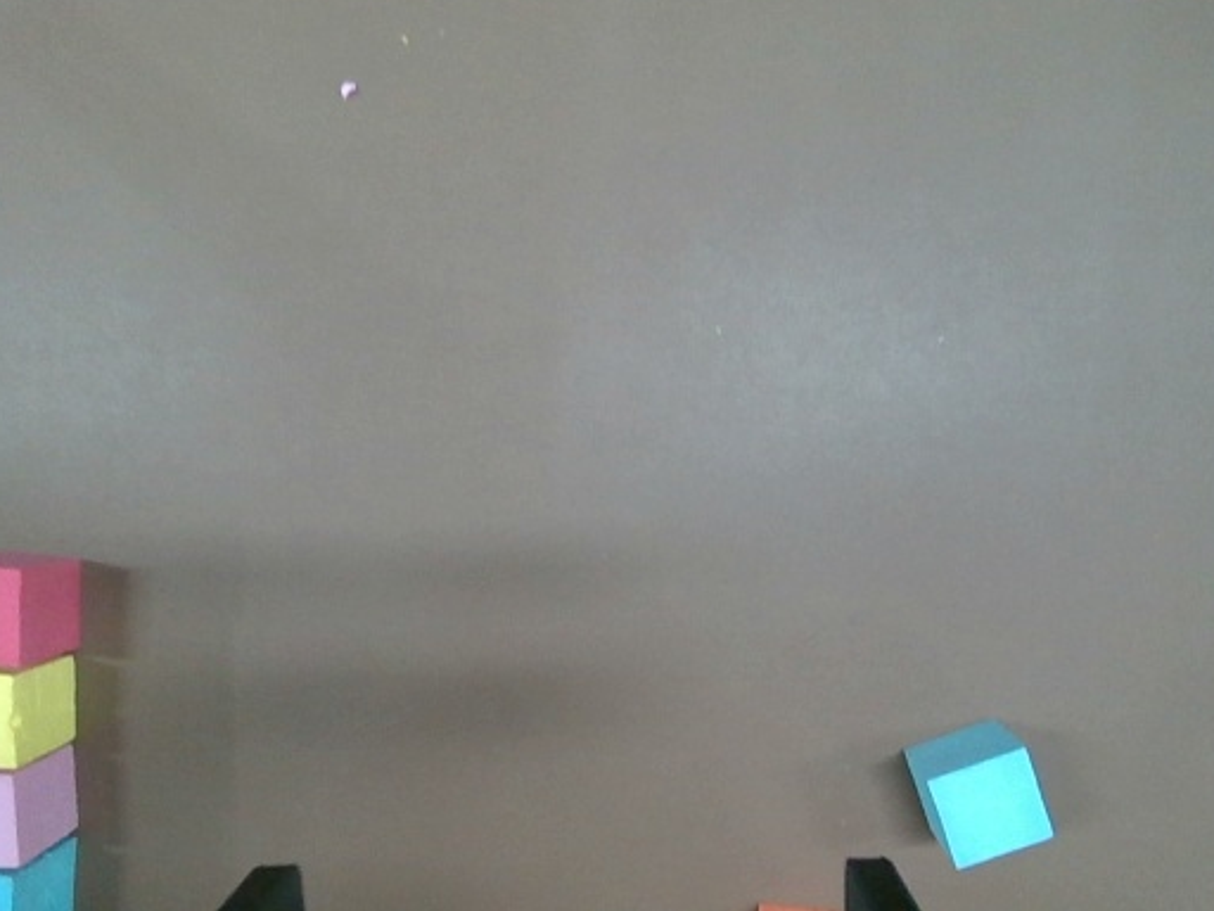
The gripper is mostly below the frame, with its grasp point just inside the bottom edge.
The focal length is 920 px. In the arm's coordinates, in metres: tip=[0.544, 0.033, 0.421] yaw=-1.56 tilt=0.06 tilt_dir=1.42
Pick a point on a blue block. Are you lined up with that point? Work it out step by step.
Blue block: at (973, 772)
Going straight down, the gripper lands at: (653, 560)
Gap right in the picture: about 0.190 m
Gap up in the picture: about -0.122 m
Picture right, in the arm's axes = (cos(yaw), sin(yaw)) = (cos(-1.56), sin(-1.56)) = (0.011, -1.000)
Picture up, in the arm's axes = (-sin(yaw), cos(yaw)) = (1.000, 0.011)
Move = gap right * picture right + gap up * picture up = 0.190 * (0.011, -1.000) + (-0.122) * (1.000, 0.011) = (-0.120, -0.191) m
New position = tip + move = (0.544, 0.033) + (-0.120, -0.191) = (0.424, -0.158) m
Distance to move = sqrt((-0.120)^2 + (-0.191)^2) = 0.226 m
Lined up (within 0.02 m)? 0.226 >= 0.02, so no
